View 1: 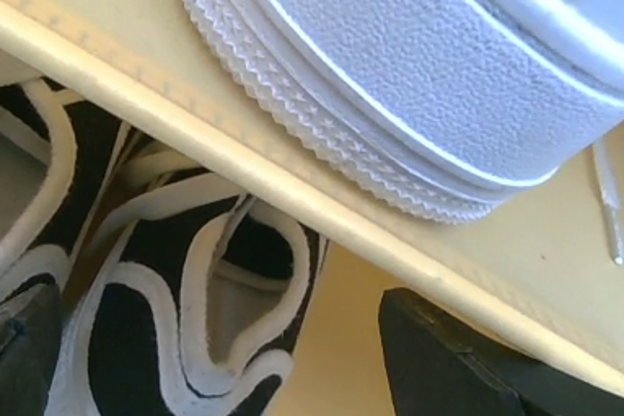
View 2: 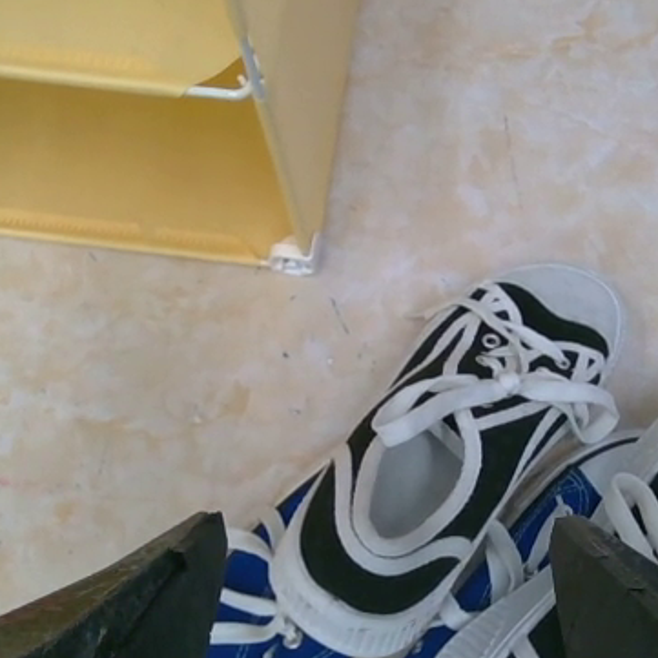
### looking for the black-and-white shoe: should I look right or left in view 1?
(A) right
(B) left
B

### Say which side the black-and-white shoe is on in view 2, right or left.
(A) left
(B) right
B

